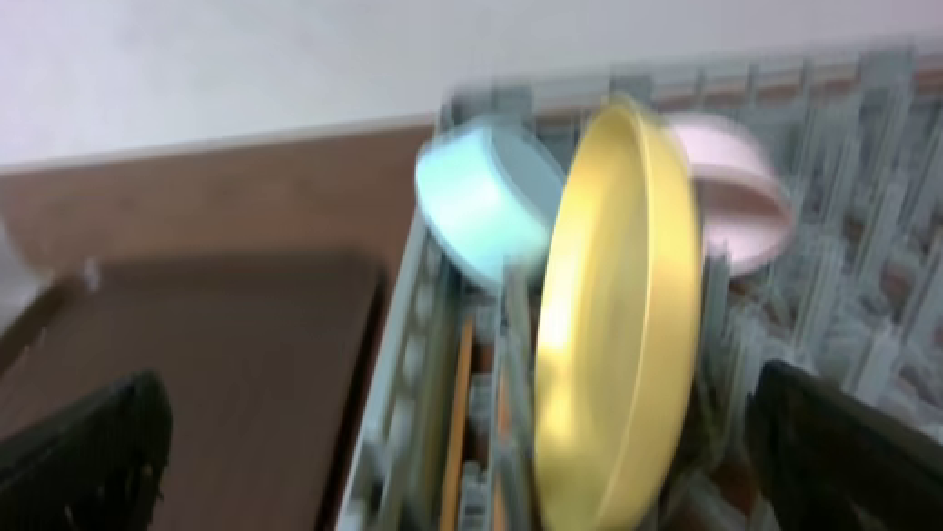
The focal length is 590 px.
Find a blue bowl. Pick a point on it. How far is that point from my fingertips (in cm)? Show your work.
Where the fingertips would meet: pixel (447, 417), depth ≈ 9.5 cm
Blue bowl: pixel (482, 193), depth ≈ 34.1 cm
Forward = object depth − fingertip depth = 34.1 − 9.5 = 24.6 cm
Right of the fingertips ≈ 2.0 cm
Down from the fingertips ≈ -3.9 cm
Straight-line distance = √(forward² + right² + down²) = √(24.6² + 2.0² + (-3.9)²) = 25.0 cm
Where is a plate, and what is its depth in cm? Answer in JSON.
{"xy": [609, 313], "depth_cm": 29.2}
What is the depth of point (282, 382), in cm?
39.0
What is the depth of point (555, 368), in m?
0.327
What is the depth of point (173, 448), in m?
0.363
